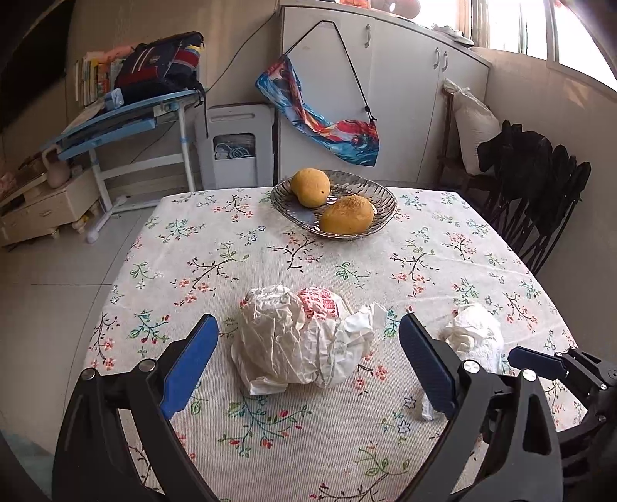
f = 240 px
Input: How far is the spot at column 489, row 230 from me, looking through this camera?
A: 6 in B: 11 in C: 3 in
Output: B
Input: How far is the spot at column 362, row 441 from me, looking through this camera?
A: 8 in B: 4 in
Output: B
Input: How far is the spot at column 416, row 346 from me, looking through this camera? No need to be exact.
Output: 3 in
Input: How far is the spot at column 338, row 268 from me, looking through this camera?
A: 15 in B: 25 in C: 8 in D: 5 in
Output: C
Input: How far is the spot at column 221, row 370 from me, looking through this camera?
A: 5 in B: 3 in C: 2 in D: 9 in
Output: A
